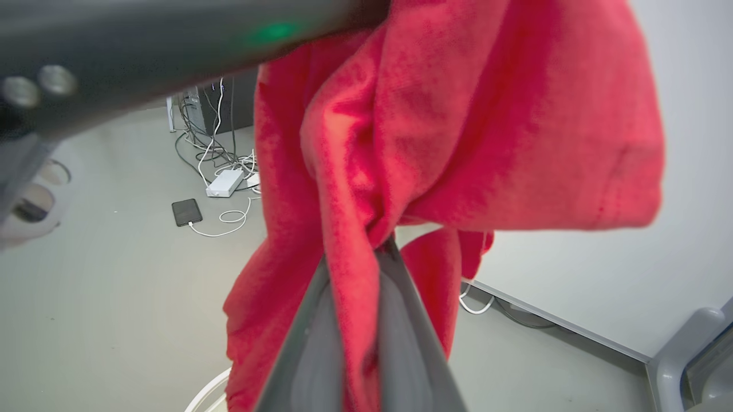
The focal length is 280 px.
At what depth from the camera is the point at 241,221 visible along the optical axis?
0.997 m

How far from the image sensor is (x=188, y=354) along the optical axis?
0.581 metres

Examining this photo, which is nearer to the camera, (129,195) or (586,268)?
(586,268)

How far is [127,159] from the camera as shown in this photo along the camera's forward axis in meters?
1.412

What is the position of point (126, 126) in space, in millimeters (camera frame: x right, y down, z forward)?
(-1620, -543, 1869)

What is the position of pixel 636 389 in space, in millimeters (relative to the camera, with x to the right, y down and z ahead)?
(585, 392, 554)

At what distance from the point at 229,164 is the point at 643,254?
151.8cm

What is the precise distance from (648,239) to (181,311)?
3.241ft

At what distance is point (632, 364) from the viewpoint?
0.602 m

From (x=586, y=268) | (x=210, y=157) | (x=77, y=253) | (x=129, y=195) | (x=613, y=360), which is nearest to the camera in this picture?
(x=586, y=268)

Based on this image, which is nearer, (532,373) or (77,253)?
(532,373)

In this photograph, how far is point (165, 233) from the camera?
36.27 inches

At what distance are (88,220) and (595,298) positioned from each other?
4.995ft

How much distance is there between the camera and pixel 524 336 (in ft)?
2.177

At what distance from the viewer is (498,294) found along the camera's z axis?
2.237 feet

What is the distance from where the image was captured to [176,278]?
76.0 centimetres

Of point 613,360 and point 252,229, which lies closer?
point 613,360

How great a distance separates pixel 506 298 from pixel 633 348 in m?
0.258

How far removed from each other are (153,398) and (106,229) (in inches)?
27.56

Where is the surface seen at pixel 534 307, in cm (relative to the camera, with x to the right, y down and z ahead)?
(40.2, 23.9, 64.3)

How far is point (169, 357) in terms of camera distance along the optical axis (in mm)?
571

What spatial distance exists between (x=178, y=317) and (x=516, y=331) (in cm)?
81.8

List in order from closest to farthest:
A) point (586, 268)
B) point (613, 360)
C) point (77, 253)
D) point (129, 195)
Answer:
point (586, 268) → point (613, 360) → point (77, 253) → point (129, 195)
